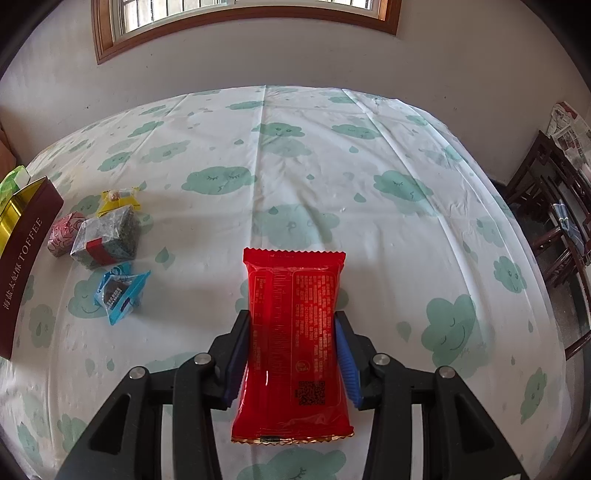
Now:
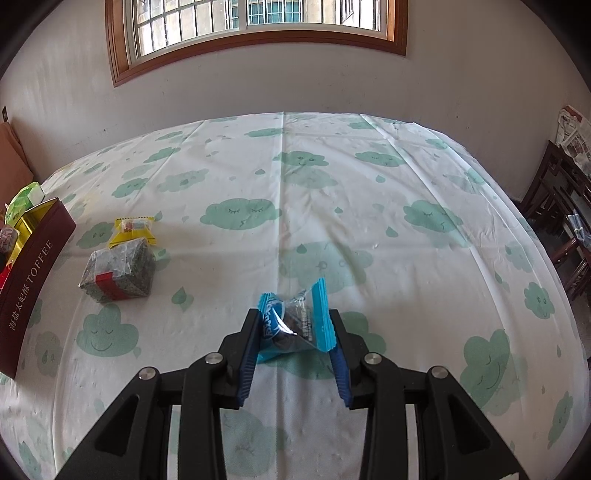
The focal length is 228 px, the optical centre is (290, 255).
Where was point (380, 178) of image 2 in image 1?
[353, 149]
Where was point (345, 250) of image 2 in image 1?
[314, 213]
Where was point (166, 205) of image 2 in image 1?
[149, 175]
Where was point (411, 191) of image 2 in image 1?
[383, 162]
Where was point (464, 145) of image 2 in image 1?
[446, 124]
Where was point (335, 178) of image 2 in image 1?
[309, 148]
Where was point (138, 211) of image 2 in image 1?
[123, 182]
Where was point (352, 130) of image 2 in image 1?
[332, 104]
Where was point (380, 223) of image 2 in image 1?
[349, 190]
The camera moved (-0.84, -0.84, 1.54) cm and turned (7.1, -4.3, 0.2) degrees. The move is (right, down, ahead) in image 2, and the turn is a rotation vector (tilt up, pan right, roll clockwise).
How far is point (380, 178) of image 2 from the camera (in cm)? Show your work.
Match in image 1: (353, 149)
Lens distortion: too large to triangulate
Depth by eye ≈ 23.2 cm
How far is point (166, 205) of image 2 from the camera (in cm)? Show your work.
Match in image 1: (149, 175)
Lens distortion: too large to triangulate
Depth by eye ≈ 21.1 cm
